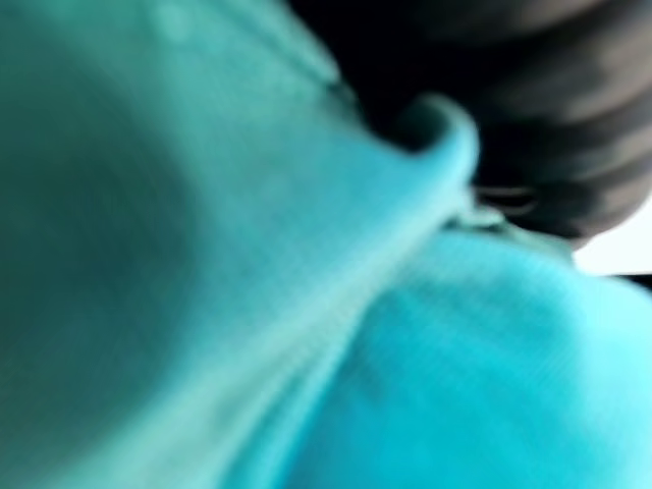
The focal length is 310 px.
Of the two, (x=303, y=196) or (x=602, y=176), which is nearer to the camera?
(x=303, y=196)

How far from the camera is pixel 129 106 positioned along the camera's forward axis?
0.043 meters

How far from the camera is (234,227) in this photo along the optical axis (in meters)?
0.042

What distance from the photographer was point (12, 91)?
0.042m

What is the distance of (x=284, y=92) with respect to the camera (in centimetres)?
5.1

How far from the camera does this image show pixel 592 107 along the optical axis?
0.062 m

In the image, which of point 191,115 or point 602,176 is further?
point 602,176

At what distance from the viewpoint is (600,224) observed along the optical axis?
0.275ft

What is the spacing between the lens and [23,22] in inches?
1.76

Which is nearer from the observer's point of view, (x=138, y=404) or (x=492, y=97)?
(x=138, y=404)

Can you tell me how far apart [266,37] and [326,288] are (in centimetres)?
4.3

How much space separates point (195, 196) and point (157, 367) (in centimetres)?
2.2

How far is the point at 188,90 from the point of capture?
1.79 inches

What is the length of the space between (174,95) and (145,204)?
0.65 inches

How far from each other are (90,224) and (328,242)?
3.2cm

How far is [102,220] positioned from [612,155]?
0.343ft

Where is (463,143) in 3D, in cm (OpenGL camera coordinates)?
(2.3, 1.9, -5.4)

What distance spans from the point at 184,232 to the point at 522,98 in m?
0.067

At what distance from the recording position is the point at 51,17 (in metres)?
0.045

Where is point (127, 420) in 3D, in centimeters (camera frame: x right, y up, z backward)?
(-2.4, -1.9, -3.6)

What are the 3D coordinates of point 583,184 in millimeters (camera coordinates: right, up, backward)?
(63, 17, -78)
